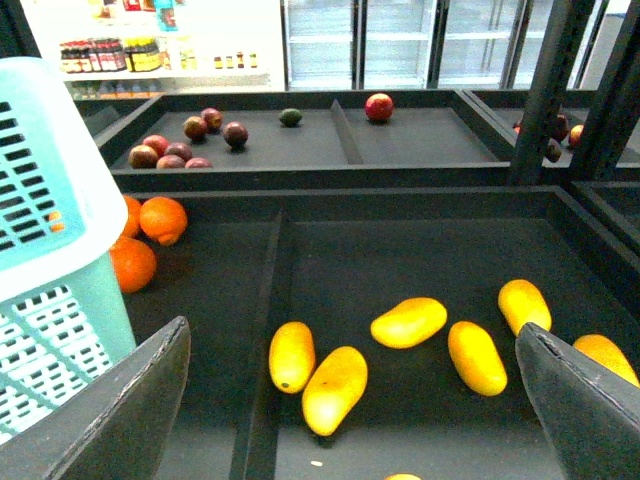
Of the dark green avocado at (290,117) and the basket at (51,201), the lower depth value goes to the basket.
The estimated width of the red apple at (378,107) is 0.4 ft.
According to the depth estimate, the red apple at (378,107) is 4.7 ft from the camera.
